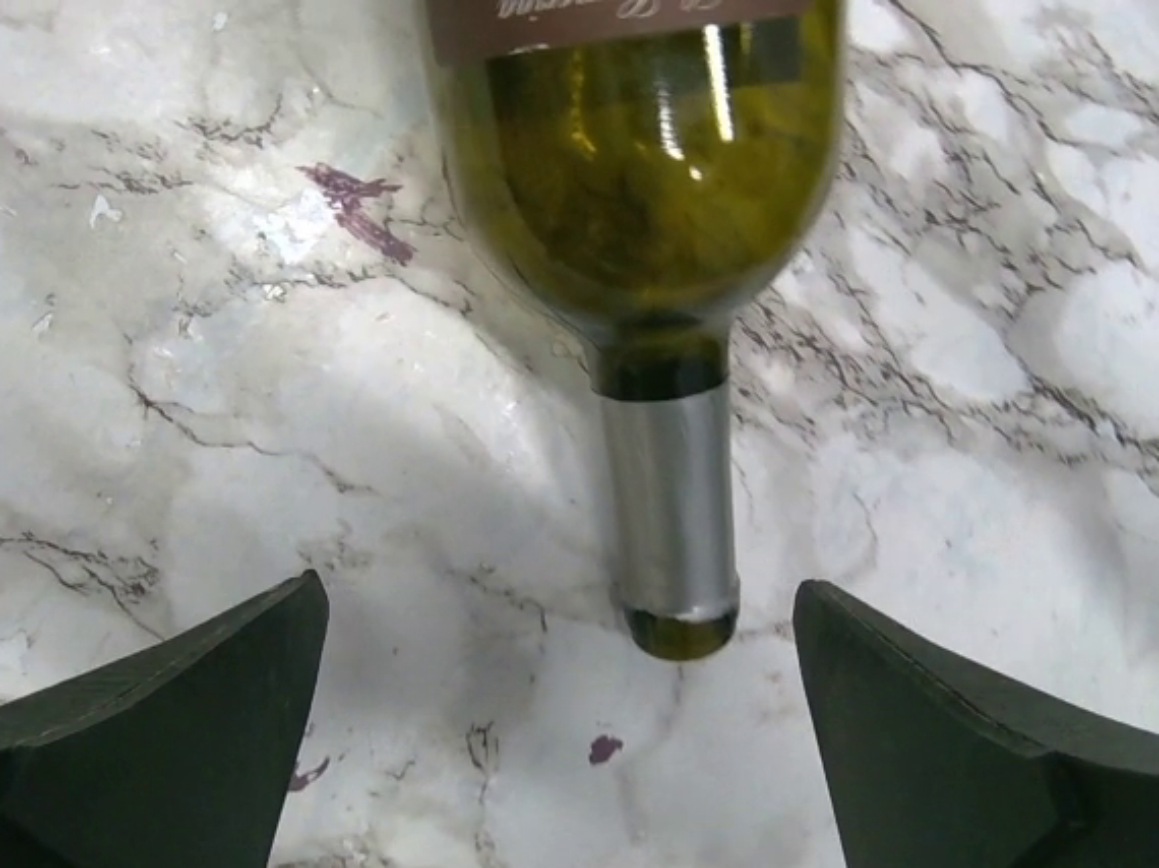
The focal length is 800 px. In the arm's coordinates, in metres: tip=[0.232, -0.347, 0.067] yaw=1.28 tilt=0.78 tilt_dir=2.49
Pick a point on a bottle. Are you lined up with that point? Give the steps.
Bottle: at (639, 147)
Spot straight below the gripper: (499, 543)
Gap right in the picture ≈ 0.006 m
Gap up in the picture ≈ 0.074 m
Picture right, in the arm's axes = (cos(yaw), sin(yaw)) = (cos(1.28), sin(1.28)) = (0.287, 0.958)
Picture up, in the arm's axes = (-sin(yaw), cos(yaw)) = (-0.958, 0.287)
Move = gap right × picture right + gap up × picture up = 0.006 × (0.287, 0.958) + 0.074 × (-0.958, 0.287) = (-0.069, 0.027) m
New position = tip + move = (0.232, -0.347) + (-0.069, 0.027) = (0.163, -0.320) m
Length of the move = √((-0.069)² + 0.027²) = 0.074 m
Lined up (within 0.02 m)? 0.074 ≥ 0.02, so no
